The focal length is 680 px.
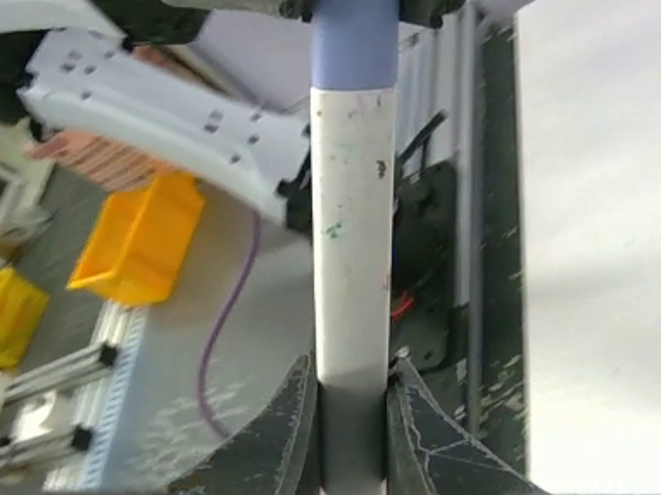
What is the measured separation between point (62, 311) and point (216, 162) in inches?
117.12

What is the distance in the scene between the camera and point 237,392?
25.24 inches

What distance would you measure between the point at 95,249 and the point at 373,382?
0.806 m

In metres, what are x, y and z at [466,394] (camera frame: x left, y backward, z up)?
(-0.096, -0.464, -0.103)

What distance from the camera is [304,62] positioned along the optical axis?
801 mm

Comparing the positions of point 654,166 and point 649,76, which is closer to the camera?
point 654,166

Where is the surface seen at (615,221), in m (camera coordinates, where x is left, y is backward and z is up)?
(-0.195, -0.453, 0.018)

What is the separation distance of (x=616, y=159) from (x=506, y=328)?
0.145 m

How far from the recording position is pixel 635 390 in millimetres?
383

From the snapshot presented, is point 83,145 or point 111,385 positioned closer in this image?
point 111,385

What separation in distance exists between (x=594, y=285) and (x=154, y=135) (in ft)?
1.018

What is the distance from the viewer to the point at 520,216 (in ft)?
1.714

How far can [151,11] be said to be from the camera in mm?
283

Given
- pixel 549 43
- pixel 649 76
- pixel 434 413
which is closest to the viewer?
pixel 434 413

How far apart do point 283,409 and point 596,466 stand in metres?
0.329

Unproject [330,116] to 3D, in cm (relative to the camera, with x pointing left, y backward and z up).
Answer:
(0.0, -9.8, 1.9)

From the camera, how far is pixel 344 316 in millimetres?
114

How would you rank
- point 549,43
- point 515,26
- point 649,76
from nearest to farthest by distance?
point 649,76 → point 549,43 → point 515,26

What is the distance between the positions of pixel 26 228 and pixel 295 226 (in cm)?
400.8

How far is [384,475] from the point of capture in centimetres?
12.8

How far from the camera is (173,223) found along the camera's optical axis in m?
0.840

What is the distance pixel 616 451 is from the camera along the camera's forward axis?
0.373 m
